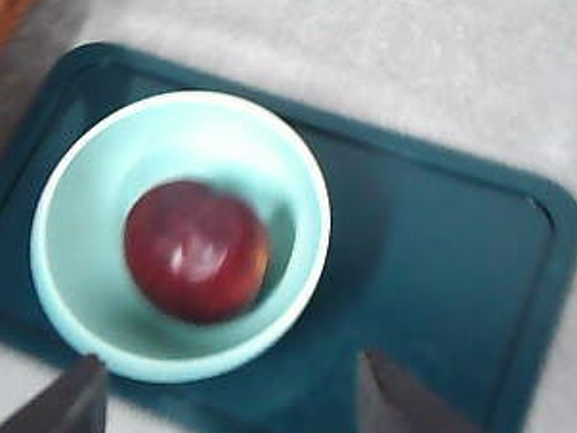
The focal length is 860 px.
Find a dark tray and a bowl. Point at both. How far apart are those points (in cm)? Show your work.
Dark tray: pixel (455, 248), depth: about 38.0 cm
Bowl: pixel (214, 138), depth: about 37.8 cm
Offset across the image: about 11.7 cm
Depth offset = 38.0 - 37.8 = 0.2 cm
Distance = sqrt(offset across the image^2 + depth offset^2) = sqrt(11.7^2 + 0.2^2) = 11.7 cm
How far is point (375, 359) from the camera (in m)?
0.120
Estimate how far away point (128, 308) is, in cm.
37.4
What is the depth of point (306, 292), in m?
0.327
